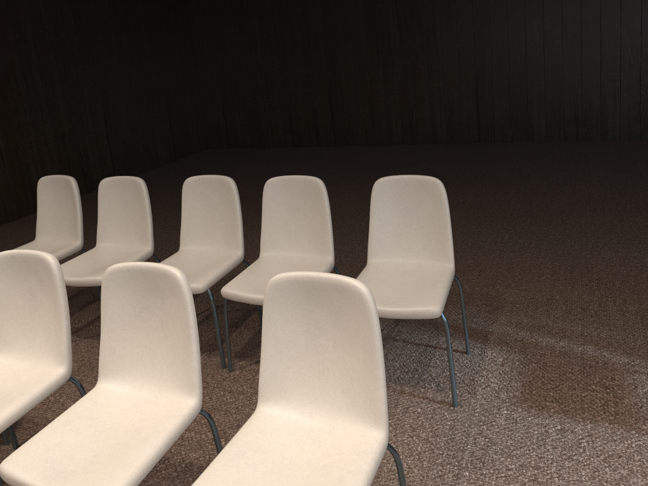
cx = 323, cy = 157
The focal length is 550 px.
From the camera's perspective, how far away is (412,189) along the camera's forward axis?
2.72 meters

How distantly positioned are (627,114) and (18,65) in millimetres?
7181

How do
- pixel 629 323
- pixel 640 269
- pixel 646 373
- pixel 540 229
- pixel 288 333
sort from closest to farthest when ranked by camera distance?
pixel 288 333
pixel 646 373
pixel 629 323
pixel 640 269
pixel 540 229

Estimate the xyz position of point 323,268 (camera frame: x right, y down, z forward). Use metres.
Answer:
(0.00, 0.56, 2.77)

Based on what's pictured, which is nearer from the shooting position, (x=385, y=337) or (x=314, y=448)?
(x=314, y=448)

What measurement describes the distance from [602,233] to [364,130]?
450 centimetres

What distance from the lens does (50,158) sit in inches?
259

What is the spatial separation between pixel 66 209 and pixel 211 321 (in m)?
1.26

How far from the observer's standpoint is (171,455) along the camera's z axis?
2261 mm

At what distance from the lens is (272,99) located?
8705 millimetres

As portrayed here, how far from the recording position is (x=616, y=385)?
2400 millimetres

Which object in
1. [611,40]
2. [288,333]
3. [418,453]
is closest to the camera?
[288,333]

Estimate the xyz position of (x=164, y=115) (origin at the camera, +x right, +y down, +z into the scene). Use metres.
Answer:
(-2.42, -0.64, 8.44)

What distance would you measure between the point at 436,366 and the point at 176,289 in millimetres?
1439

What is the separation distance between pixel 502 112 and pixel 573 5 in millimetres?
1554

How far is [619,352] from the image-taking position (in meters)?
2.62

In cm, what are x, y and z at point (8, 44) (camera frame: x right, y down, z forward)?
(-347, -124, 611)

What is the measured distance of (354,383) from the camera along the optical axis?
65.0 inches

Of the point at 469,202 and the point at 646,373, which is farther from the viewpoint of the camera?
the point at 469,202

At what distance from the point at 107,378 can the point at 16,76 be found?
17.3 ft

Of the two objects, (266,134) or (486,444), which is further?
(266,134)

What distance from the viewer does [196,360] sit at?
1830 mm

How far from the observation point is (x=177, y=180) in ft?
23.8
